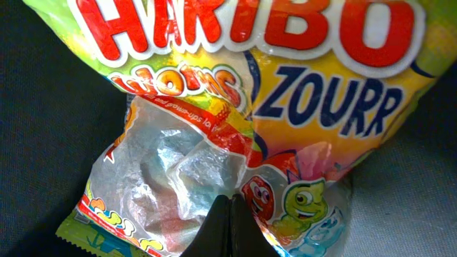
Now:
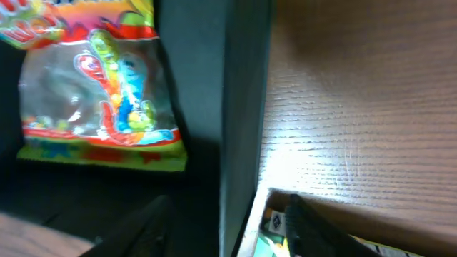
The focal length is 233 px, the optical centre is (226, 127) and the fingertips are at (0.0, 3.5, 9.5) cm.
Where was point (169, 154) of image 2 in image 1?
out of view
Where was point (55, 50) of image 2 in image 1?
[191, 135]
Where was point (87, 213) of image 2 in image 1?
out of view
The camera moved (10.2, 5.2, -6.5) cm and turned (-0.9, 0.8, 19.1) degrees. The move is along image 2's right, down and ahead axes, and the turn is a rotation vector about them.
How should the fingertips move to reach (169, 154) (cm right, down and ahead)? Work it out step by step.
Match in image 1: out of view, so can't triangulate
Estimated depth ≈ 17.0 cm
Right of the camera = (x - centre x) * depth / focal length = (169 - 226) * 17.0 / 233 = -4.2 cm
Down from the camera = (y - centre y) * depth / focal length = (154 - 127) * 17.0 / 233 = 2.0 cm
From the fingertips = (right, down, depth) - fingertips = (-4.2, 2.0, 17.0) - (0.0, 3.5, 9.5) = (-4.2, -1.5, 7.5) cm
Would the fingertips close on that exact spot? no
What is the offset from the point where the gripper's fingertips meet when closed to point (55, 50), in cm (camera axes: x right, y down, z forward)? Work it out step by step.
Match in image 1: (191, 135)
Lens distortion: small
With the camera's turn undone = (191, 135) rotated by (0.9, -0.8, -19.1) degrees = (192, 143)
Shift in x = 192 - 55 = 137 px
Pixels from centre = 192 - 226 = -34 px
Depth = (focal length * move right - pixels from centre * move ahead) / shift = (233 * 10.2 - (-34) * (-6.5)) / 137 = (2376.6 - 221) / 137 = 2155.6 / 137 = 15.7 cm
Right of the camera ≈ -11.7 cm
Down from the camera ≈ -5.3 cm
From the fingertips = (right, down, depth) - fingertips = (-11.7, -5.3, 15.7) - (0.0, 3.5, 9.5) = (-11.7, -8.8, 6.2) cm
Would the fingertips close on that exact spot? no
